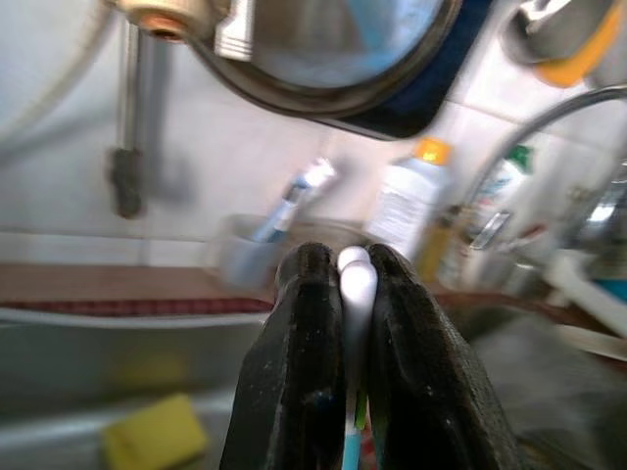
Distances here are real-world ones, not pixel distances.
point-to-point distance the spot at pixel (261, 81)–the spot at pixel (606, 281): 68cm.
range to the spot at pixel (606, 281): 68cm.
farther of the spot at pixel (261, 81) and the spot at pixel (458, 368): The spot at pixel (261, 81).
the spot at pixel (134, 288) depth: 43cm.
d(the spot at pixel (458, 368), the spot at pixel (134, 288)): 43cm.
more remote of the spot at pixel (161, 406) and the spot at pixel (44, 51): The spot at pixel (161, 406).
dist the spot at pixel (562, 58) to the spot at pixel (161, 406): 66cm.
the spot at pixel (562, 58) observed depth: 50cm.
